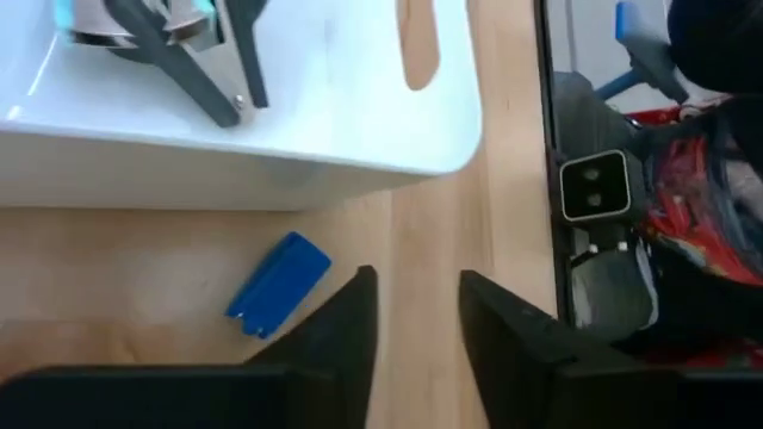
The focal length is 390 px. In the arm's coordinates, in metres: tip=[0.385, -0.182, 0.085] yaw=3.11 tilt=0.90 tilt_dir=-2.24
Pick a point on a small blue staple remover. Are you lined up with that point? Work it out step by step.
Small blue staple remover: pixel (277, 284)
Spot straight below the gripper: (282, 312)
Offset right in the image ≈ -0.013 m
Offset up in the image ≈ 0.010 m
Image right, in the arm's axes = (cos(yaw), sin(yaw)) = (cos(3.11), sin(3.11)) = (-1.000, 0.032)
Image up, in the arm's axes = (-sin(yaw), cos(yaw)) = (-0.032, -1.000)
Move = offset right × image right + offset up × image up = -0.013 × (-1.000, 0.032) + 0.010 × (-0.032, -1.000) = (0.013, -0.010) m
New position = tip + move = (0.385, -0.182) + (0.013, -0.010) = (0.398, -0.192) m
Length of the move = √(0.013² + (-0.010)²) = 0.016 m
Lined up (within 0.02 m)? 0.016 < 0.02, so yes
